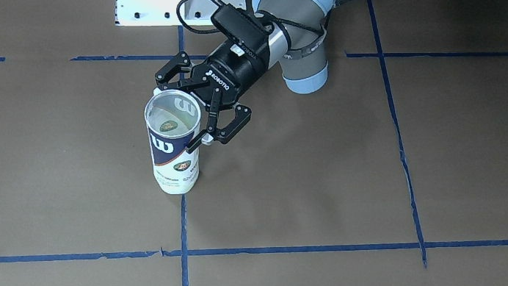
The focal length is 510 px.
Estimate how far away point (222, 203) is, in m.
0.88
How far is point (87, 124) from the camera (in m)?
0.92
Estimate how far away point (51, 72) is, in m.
0.97
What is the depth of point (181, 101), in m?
0.73
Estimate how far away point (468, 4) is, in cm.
108.0
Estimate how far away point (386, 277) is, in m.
0.83
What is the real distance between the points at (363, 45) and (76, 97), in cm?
57.5
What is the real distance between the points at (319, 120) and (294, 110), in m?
0.05
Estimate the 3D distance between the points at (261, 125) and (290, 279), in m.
0.29
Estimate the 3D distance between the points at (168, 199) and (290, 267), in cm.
23.6
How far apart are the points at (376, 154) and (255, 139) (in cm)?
22.5
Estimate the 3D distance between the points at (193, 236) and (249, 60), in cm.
30.1
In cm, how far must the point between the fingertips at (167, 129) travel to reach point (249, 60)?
15.1
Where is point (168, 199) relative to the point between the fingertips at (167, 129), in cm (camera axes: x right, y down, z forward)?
-1.4, 10.2, 14.9
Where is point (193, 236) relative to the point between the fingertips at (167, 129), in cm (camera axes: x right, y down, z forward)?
3.1, 16.3, 12.1
